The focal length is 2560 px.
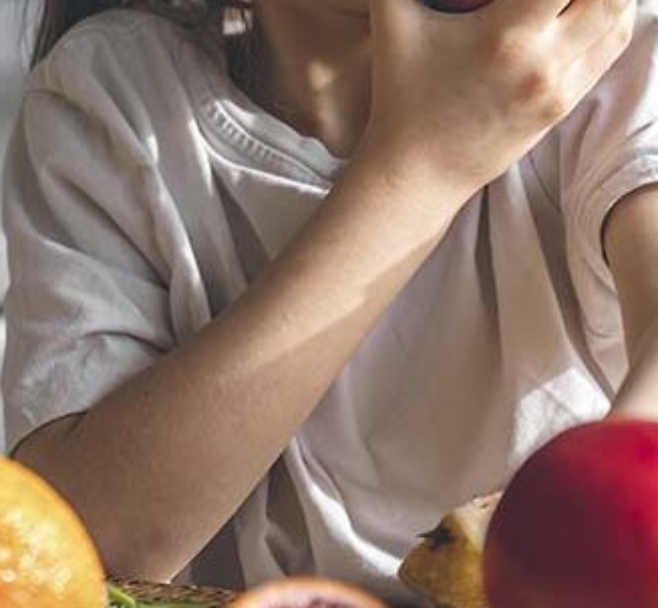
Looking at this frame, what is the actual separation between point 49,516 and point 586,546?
201 mm

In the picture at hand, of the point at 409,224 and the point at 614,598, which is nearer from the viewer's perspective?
the point at 614,598

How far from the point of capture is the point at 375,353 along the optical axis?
1.29m

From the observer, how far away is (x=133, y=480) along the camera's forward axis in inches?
44.1

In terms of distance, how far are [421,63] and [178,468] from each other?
21 cm

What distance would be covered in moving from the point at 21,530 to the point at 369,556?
498mm

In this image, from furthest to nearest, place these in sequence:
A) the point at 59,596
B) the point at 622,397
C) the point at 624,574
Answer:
the point at 622,397
the point at 59,596
the point at 624,574

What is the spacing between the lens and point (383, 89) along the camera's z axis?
1121 millimetres

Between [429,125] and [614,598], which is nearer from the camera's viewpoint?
[614,598]

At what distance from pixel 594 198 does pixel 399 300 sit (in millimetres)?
146

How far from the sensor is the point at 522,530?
0.63 m

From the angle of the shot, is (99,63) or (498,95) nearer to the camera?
(498,95)

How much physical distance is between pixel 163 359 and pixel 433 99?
0.17 meters

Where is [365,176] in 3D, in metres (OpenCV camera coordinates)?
(0.02, -0.06, 1.10)

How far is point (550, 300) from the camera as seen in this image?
1273 mm

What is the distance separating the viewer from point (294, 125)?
52.1 inches

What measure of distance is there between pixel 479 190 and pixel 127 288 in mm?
178

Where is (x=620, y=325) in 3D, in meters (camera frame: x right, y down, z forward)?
(0.14, 0.01, 1.25)

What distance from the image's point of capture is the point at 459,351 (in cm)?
129

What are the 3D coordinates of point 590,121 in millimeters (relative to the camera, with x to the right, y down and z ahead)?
(127, -88, 1239)

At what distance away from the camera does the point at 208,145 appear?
1.29m

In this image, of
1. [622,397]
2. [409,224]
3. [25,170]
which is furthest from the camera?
[25,170]

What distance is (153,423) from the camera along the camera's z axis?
112 centimetres
